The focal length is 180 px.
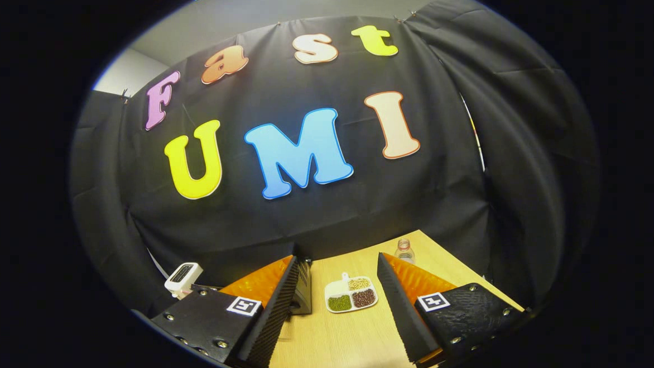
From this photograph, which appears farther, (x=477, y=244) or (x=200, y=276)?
(x=477, y=244)

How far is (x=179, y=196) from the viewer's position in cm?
58.2

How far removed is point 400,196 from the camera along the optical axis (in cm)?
68.6

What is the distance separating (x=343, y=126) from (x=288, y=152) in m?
0.226

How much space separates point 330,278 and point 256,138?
636 millimetres

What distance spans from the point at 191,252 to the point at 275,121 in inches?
29.98

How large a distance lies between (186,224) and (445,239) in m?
1.208

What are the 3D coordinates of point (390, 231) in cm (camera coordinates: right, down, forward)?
(27.3, 23.4, 71.4)

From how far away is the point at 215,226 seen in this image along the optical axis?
0.641 m

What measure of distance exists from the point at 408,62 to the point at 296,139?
0.648 metres

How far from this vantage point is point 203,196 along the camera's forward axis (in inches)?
23.97

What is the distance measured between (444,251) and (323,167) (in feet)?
1.930

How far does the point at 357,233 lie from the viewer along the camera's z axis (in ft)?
2.300

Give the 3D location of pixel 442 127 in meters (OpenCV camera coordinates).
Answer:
(0.492, -0.277, 0.611)

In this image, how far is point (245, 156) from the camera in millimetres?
609

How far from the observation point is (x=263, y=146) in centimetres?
60.5

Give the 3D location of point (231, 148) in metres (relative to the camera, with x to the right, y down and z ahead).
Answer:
(-0.363, -0.152, 0.596)

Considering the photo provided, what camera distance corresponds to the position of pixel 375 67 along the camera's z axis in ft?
1.892

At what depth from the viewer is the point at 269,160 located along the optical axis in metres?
0.618
